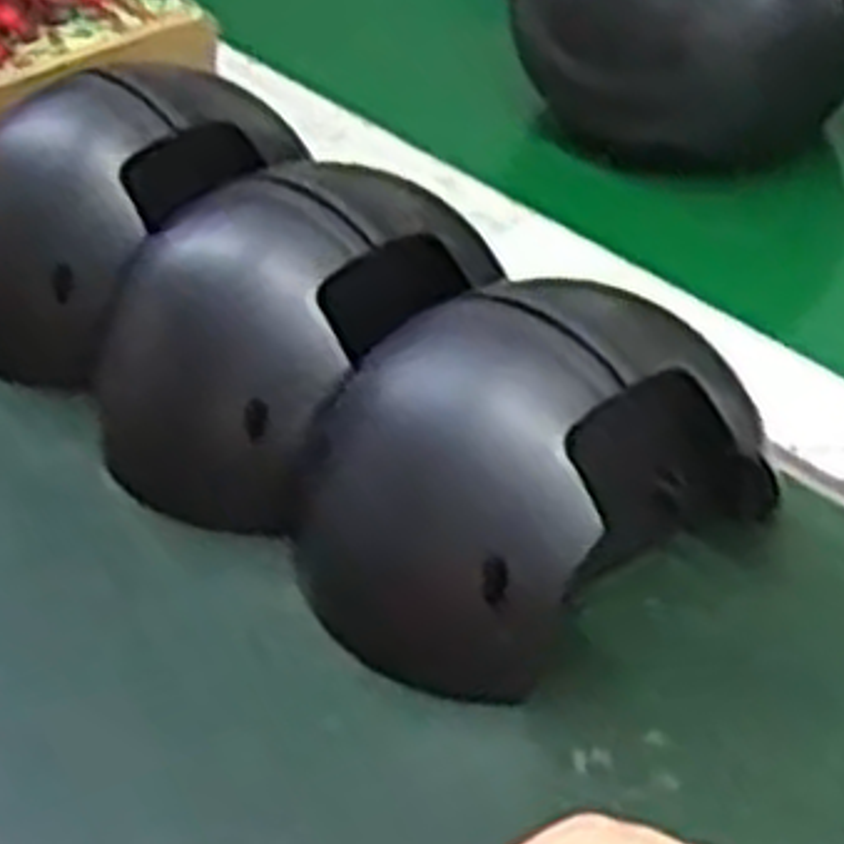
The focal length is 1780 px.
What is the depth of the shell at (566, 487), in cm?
45.5
